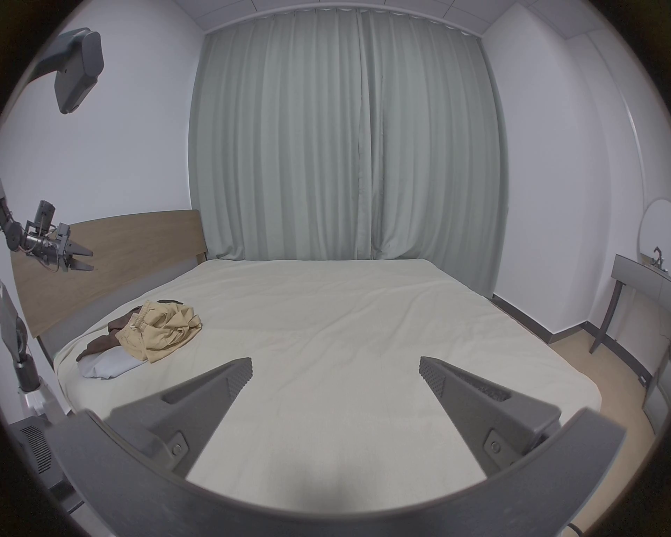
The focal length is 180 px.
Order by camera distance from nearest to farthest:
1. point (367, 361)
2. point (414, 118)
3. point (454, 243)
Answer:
1. point (367, 361)
2. point (414, 118)
3. point (454, 243)

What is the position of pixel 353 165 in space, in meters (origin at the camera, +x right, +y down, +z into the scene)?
(0.140, -0.783, 1.259)

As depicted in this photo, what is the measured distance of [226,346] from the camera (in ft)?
1.598

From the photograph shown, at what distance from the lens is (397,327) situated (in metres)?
0.580

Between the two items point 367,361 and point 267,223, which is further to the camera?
point 267,223

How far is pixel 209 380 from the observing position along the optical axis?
6.0 centimetres

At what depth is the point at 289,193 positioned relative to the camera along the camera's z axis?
1337 mm

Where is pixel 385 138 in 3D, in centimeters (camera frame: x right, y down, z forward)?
(38.5, -99.2, 116.9)

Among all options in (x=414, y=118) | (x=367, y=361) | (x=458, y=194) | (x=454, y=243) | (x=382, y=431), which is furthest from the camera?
(x=454, y=243)

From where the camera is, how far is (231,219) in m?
1.392

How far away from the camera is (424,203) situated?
4.187 ft

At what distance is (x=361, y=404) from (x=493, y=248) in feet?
5.816

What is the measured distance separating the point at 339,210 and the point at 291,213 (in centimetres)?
38.0

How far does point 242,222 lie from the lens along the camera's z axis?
1.392 metres

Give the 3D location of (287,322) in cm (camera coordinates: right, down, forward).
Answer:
(-17.2, 19.1, 62.6)

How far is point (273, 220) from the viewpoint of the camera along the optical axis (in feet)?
4.601

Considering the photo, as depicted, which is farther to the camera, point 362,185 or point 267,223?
point 267,223

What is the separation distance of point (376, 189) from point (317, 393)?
131.6 centimetres

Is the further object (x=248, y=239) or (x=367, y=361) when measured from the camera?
(x=248, y=239)

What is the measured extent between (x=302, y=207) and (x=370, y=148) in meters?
0.686

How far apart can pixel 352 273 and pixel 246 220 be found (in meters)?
0.991

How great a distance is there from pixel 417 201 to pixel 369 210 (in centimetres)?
38.4

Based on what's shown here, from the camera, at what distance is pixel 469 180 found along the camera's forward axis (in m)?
1.184
